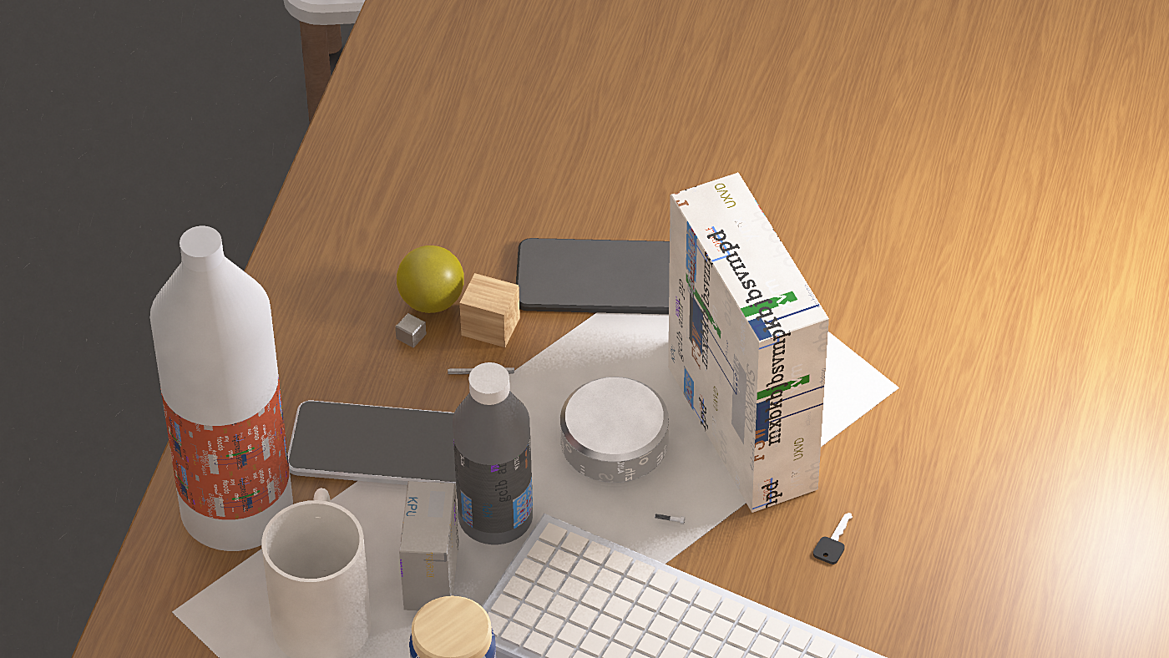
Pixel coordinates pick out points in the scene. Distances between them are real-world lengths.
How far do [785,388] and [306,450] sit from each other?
0.396 metres

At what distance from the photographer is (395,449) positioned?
2.878 m

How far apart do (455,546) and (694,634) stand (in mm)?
197

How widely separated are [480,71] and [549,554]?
534mm

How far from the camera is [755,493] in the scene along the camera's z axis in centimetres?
282.6

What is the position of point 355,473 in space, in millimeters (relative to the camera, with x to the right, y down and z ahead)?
(-179, 113, 2863)

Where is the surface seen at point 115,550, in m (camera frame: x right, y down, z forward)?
(-0.505, 0.239, 3.949)

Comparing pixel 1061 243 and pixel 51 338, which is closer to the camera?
pixel 1061 243

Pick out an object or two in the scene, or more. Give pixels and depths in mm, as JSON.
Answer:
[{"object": "bottle", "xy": [220, 396], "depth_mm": 2682}, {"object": "can", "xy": [614, 429], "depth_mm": 2854}]

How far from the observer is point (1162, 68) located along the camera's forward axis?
3.149 metres

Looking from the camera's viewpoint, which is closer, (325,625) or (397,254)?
(325,625)

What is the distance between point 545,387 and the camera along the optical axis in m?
2.927

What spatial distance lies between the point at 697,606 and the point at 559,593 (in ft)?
0.344

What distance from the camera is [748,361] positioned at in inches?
107.32

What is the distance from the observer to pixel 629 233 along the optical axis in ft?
9.951

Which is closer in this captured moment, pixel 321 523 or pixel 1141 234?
pixel 321 523

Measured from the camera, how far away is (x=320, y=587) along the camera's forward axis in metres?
2.681

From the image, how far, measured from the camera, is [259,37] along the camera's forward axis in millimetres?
4445
